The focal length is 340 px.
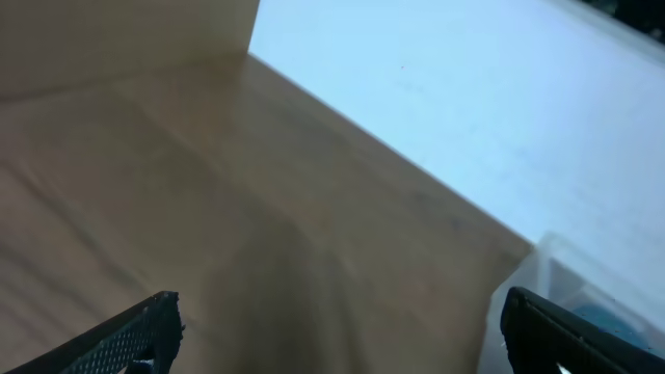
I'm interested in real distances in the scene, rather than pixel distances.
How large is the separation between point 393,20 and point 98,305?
0.619 m

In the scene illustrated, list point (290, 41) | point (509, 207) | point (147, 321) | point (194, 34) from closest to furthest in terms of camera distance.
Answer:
1. point (147, 321)
2. point (194, 34)
3. point (509, 207)
4. point (290, 41)

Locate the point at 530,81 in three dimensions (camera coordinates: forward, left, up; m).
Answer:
(0.568, -0.332, 0.180)

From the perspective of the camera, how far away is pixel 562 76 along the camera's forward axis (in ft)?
1.786

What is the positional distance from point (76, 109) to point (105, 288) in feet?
0.976

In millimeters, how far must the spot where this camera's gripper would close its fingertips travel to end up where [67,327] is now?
324

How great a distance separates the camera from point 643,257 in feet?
2.020

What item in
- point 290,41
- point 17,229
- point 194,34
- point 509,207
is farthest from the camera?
point 290,41

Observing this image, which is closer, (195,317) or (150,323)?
(150,323)

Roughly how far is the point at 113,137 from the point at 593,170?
2.545 feet

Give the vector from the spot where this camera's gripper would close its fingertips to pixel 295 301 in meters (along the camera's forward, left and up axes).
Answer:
(0.305, 0.045, -0.101)

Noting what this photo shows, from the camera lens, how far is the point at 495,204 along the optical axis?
699 mm

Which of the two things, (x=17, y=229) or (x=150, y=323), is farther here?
(x=17, y=229)

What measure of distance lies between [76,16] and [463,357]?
0.698m

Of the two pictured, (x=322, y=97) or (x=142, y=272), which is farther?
(x=322, y=97)

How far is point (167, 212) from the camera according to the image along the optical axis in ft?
1.374

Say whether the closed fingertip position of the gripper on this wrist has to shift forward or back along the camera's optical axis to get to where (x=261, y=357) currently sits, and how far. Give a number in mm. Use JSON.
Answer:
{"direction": "forward", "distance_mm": 245}

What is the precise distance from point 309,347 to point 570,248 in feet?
1.268

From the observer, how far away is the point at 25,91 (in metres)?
0.469

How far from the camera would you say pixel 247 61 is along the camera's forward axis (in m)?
0.785

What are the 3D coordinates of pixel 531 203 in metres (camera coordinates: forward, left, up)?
(0.662, -0.389, -0.030)

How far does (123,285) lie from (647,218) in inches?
31.57

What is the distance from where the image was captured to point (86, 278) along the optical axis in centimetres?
33.0

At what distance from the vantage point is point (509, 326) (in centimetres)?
9.5

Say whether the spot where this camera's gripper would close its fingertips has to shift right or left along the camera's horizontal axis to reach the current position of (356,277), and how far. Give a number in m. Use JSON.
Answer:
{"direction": "right", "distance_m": 0.031}

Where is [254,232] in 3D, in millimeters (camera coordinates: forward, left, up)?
(449, 107, -59)

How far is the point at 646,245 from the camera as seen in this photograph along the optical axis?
0.604 m
